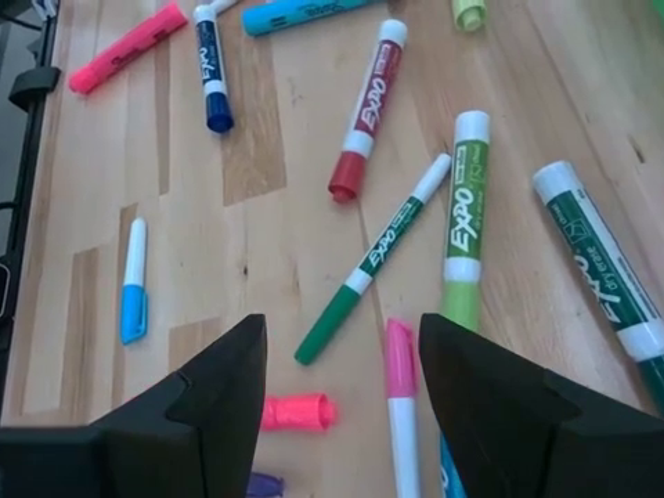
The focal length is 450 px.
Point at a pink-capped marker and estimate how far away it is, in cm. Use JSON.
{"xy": [399, 354], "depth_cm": 21.3}
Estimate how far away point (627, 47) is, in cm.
23.2
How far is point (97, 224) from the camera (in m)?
0.334
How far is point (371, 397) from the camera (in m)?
0.219
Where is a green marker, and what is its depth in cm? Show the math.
Location: (352, 289)
Edge pixels: (300, 363), (447, 155)
Apparent size = sqrt((447 - 300)^2 + (363 - 155)^2) = 255 px
Physical size ≈ 13.4 cm
Depth = focal length * physical size / apparent size = 450 * 13.4 / 255 = 23.6 cm
